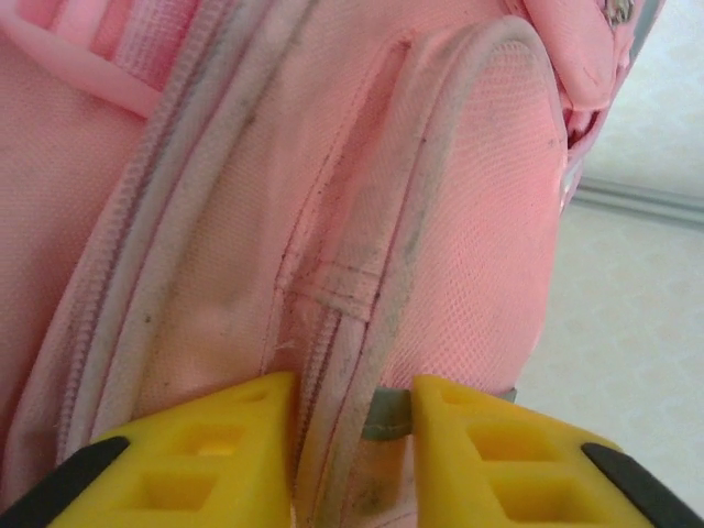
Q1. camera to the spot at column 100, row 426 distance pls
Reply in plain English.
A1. Along the camera's viewing axis, the spot at column 100, row 426 is 7.1 cm out.

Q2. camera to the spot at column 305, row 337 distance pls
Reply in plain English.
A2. Along the camera's viewing axis, the spot at column 305, row 337 is 8.3 cm out.

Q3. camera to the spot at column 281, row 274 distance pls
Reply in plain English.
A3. Along the camera's viewing axis, the spot at column 281, row 274 is 8.5 cm out.

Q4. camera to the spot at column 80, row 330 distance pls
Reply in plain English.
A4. Along the camera's viewing axis, the spot at column 80, row 330 is 7.3 cm out.

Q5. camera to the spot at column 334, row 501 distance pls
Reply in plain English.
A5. Along the camera's viewing axis, the spot at column 334, row 501 is 8.0 cm out.

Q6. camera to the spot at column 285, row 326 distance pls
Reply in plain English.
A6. Along the camera's viewing axis, the spot at column 285, row 326 is 8.6 cm out.

